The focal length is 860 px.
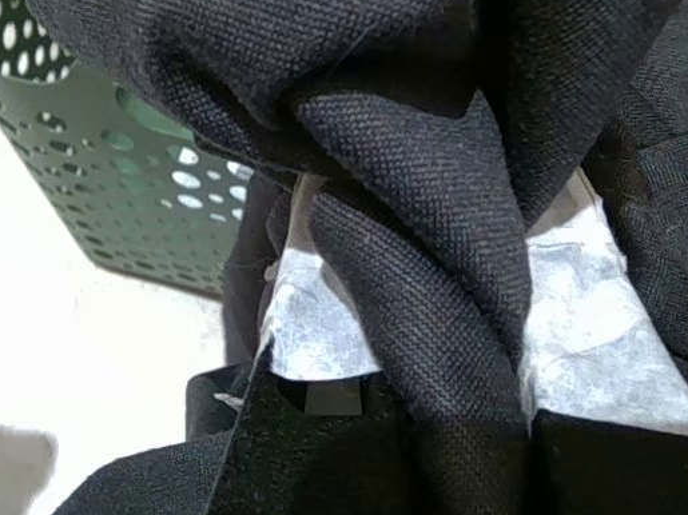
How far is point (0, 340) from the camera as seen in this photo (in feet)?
2.316

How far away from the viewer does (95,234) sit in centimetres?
65.9

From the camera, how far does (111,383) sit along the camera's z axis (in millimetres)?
699

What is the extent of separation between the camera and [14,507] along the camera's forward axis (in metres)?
0.654

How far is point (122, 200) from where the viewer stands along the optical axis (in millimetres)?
577

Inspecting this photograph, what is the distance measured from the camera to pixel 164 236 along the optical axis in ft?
2.040

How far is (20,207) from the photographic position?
0.760m

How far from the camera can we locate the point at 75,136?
0.506m

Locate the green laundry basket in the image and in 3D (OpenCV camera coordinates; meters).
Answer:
[90, 107], at (-0.138, -0.083, 0.466)
